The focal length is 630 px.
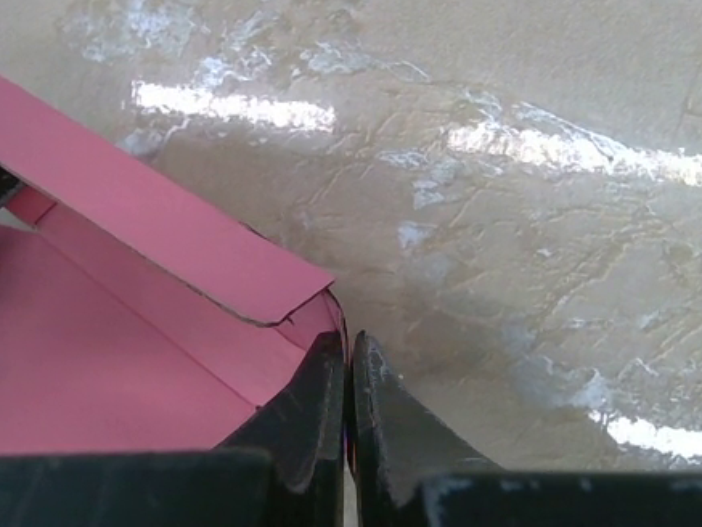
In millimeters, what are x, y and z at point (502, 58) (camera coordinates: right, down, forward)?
(52, -71, 218)

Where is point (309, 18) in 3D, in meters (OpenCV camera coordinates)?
(-0.015, -0.090, 0.233)

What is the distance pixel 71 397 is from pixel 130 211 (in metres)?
0.100

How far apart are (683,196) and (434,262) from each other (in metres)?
0.085

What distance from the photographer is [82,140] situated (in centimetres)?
15.4

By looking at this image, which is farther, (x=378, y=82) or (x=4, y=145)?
(x=378, y=82)

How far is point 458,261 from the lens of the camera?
223 mm

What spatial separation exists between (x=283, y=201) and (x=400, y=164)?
4.6 centimetres

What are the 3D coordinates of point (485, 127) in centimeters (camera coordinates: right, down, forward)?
(4.7, -4.7, 22.0)

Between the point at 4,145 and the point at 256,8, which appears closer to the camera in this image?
the point at 4,145

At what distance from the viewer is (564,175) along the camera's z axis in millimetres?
215

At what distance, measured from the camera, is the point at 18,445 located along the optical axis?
0.673 ft

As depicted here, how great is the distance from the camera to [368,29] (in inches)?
9.00

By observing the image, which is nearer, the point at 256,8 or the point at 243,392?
the point at 243,392

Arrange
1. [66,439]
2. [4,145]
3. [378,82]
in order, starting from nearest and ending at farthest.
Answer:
[4,145] < [66,439] < [378,82]

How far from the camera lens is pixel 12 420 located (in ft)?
0.680

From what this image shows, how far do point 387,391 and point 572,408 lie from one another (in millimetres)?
133

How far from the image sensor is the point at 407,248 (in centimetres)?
22.7

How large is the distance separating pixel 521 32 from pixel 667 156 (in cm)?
6.4

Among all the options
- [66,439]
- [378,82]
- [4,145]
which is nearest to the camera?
[4,145]

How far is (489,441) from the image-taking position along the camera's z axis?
223 mm

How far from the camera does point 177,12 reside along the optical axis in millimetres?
245
